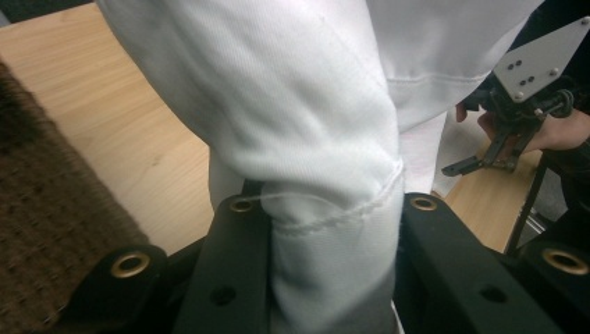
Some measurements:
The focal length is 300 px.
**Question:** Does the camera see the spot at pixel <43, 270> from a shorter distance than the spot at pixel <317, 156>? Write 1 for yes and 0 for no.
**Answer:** 0

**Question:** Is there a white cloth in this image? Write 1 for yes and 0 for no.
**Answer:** 1

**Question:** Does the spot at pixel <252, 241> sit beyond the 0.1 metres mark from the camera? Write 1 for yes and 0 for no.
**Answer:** 0

